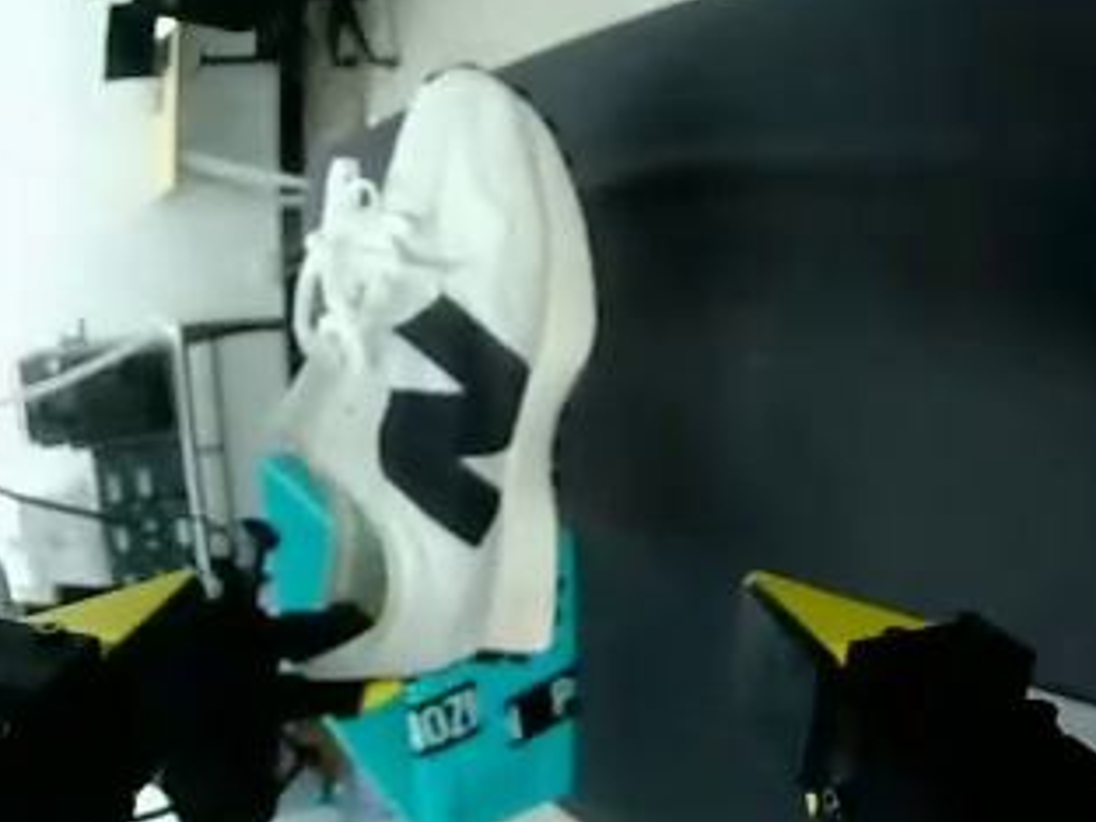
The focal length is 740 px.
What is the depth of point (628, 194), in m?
0.499
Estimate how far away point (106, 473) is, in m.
2.573
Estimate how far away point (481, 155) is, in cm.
31.4
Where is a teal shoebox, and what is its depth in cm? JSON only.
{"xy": [470, 746], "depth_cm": 53.1}
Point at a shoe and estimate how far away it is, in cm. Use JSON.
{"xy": [442, 323], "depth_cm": 30.4}
